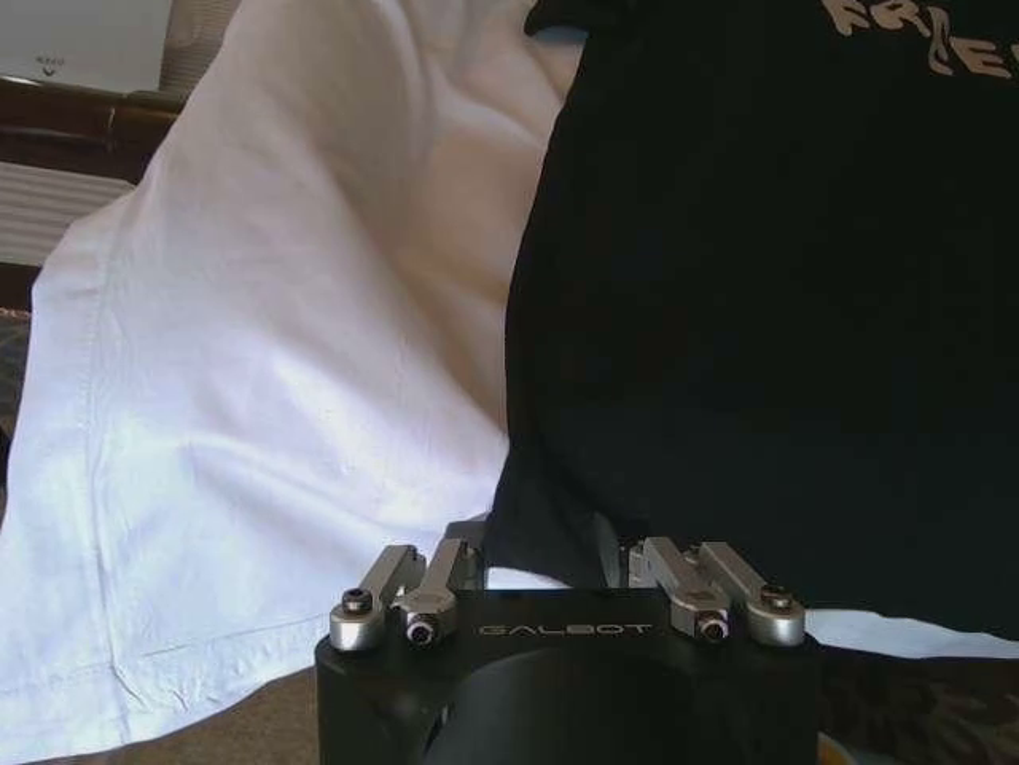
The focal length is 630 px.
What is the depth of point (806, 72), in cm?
38.9
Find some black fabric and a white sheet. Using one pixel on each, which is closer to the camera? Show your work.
Black fabric: at (761, 317), depth ≈ 29.4 cm
White sheet: at (263, 391), depth ≈ 22.8 cm
Comparison: 22.8 < 29.4
Answer: white sheet
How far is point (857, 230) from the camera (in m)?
0.324
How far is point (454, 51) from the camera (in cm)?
38.2
